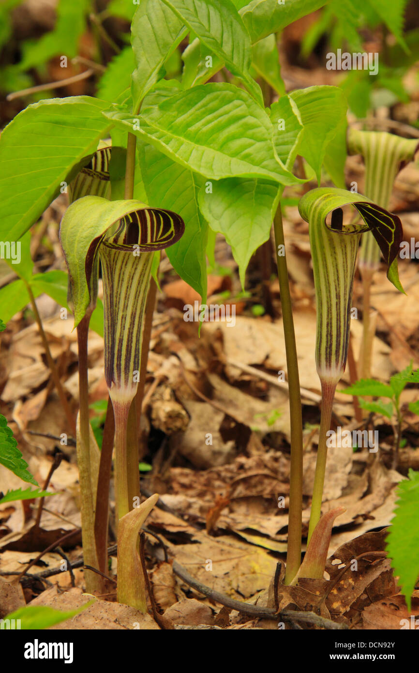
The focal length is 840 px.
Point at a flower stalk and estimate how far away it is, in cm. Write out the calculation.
Position in the image: (339, 293)
Endpoints: (309, 540), (350, 193)
Size in pixels = √((350 − 309)² + (540 − 193)²) = 349 px
Real size ≈ 16.6 cm
Depth = focal length × real size ÷ size in pixels = 840 × 16.6 ÷ 349 = 40.0 cm
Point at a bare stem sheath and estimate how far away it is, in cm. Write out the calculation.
Position in the image: (292, 408)
Endpoints: (279, 206), (292, 577)
Size in pixels = √((292 − 279)² + (577 − 206)²) = 371 px
Real size ≈ 18.2 cm
Depth = focal length × real size ÷ size in pixels = 840 × 18.2 ÷ 371 = 41.2 cm
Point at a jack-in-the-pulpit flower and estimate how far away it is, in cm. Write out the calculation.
Position in the image: (124, 327)
Endpoints: (113, 203), (130, 603)
Size in pixels = √((130 − 113)² + (603 − 203)²) = 400 px
Real size ≈ 18.6 cm
Depth = focal length × real size ÷ size in pixels = 840 × 18.6 ÷ 400 = 39.1 cm
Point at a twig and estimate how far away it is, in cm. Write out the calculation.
Position in the image: (253, 607)
Endpoints: (174, 573), (346, 628)
Size in pixels = √((346 − 174)² + (628 − 573)²) = 181 px
Real size ≈ 8.9 cm
Depth = focal length × real size ÷ size in pixels = 840 × 8.9 ÷ 181 = 41.3 cm
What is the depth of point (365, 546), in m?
0.448
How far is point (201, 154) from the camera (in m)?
0.347
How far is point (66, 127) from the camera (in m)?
0.387
